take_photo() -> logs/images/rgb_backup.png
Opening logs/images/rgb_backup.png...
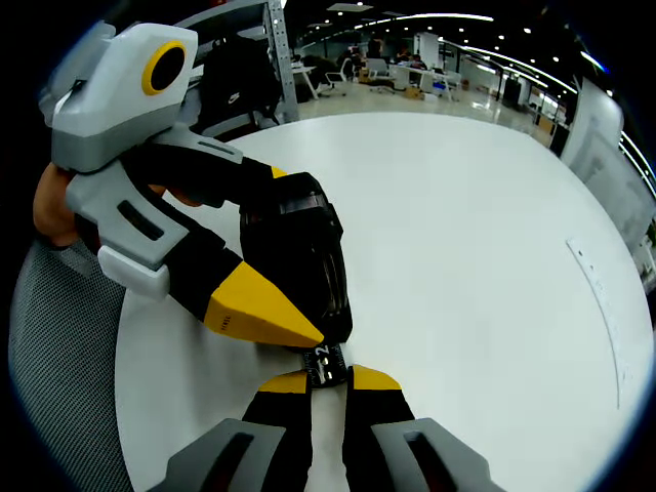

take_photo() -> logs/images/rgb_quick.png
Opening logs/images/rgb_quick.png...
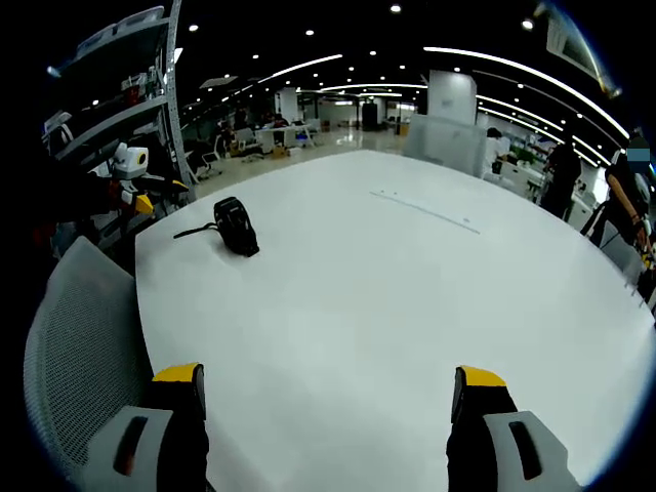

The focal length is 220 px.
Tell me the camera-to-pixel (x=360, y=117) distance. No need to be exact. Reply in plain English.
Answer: Close to 510 cm.
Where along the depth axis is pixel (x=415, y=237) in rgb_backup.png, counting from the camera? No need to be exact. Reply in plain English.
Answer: Roughly 18 cm.
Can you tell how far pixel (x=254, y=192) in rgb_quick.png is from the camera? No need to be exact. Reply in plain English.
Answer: It's roughly 58 cm from the lens.
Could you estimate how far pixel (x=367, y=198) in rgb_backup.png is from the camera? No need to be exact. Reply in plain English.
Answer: Around 22 cm.
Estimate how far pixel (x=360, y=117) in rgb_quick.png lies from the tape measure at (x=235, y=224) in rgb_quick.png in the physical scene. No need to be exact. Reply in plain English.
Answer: Roughly 627 cm in a straight line.
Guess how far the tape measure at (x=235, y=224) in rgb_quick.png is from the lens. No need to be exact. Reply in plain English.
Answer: 33 cm from the camera.
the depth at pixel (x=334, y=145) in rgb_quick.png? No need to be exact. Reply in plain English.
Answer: Its depth is about 407 cm.
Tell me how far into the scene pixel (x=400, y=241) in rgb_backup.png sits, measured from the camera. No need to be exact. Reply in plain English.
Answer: 18 cm, roughly.
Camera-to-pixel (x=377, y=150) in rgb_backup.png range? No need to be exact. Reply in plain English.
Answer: 28 cm from the camera.
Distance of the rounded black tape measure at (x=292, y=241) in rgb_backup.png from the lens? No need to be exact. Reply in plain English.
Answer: Estimated at 9 cm.
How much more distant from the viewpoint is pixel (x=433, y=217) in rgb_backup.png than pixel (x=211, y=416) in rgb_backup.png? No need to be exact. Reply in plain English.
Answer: 9 cm farther.
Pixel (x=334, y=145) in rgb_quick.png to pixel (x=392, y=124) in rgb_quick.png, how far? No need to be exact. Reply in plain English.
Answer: About 227 cm.
